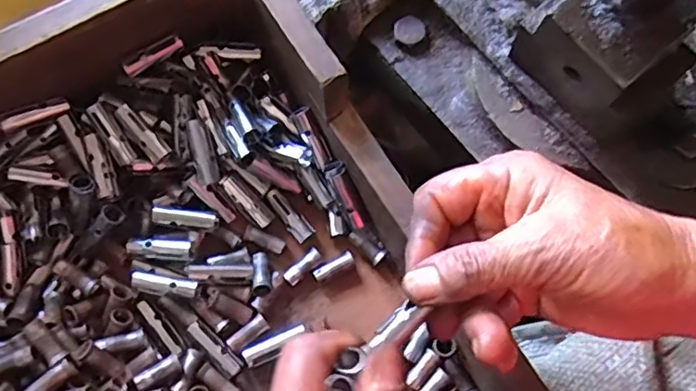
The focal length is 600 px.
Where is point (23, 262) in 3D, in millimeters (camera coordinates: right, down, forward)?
(-182, 38, 334)

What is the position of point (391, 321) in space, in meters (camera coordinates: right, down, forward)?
(0.018, 0.053, 0.255)

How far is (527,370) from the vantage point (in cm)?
30.7

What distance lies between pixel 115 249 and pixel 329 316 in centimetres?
13.1

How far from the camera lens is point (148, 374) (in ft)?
1.03

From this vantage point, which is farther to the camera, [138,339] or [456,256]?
[138,339]

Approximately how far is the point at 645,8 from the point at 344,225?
0.625ft

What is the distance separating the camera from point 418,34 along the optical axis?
1.196 feet

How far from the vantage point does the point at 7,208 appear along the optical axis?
33.0cm

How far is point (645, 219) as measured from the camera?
0.774 ft

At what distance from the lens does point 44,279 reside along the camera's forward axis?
1.106 ft

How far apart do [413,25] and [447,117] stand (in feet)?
0.20

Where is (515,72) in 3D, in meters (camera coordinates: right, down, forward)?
(0.095, -0.070, 0.343)

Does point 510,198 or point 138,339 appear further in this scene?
point 138,339

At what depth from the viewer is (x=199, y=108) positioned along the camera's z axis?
0.35 meters

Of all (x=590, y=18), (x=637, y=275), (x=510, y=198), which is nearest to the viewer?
(x=637, y=275)

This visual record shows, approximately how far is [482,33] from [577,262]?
168 millimetres

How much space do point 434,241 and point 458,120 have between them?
0.11 metres

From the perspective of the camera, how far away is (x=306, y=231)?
36.1cm

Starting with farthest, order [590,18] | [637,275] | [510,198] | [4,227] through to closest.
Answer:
[4,227], [590,18], [510,198], [637,275]

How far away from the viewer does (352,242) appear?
0.37m

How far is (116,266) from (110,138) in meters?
0.07
